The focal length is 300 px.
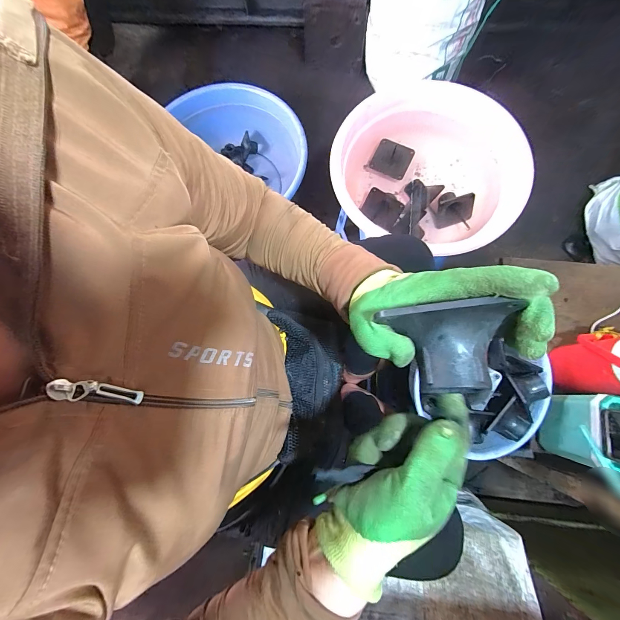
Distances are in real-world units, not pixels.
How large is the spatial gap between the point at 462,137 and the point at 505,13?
115.2 centimetres

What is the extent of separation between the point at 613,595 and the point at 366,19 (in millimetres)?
1963

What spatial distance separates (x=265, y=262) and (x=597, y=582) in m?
1.129

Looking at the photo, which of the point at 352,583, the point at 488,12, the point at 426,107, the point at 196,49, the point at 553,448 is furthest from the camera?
the point at 196,49

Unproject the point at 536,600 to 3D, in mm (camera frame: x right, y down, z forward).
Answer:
(487, 623, 637)

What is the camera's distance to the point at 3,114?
131 millimetres

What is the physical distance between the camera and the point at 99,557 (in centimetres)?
13.3

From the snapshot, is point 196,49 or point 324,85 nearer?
point 324,85

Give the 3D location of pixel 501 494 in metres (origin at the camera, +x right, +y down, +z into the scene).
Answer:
(0.658, 0.636, 1.020)

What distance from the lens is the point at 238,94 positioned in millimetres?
1175

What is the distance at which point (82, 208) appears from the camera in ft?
0.494

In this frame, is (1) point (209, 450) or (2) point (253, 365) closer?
(1) point (209, 450)

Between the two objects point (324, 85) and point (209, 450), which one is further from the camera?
point (324, 85)

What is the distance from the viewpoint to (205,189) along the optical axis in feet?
0.826

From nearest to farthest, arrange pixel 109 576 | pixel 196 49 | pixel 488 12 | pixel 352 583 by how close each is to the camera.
pixel 109 576, pixel 352 583, pixel 488 12, pixel 196 49

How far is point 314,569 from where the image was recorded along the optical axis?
8.53 inches

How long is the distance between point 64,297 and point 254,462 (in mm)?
224

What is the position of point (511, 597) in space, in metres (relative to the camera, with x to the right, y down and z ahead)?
(0.433, 0.618, 0.637)

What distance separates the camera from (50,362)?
0.454ft

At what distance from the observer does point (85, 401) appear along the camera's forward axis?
5.73 inches

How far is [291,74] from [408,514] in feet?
6.169

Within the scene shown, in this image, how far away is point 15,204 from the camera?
0.127 metres

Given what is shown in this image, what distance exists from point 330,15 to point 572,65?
1.182 m
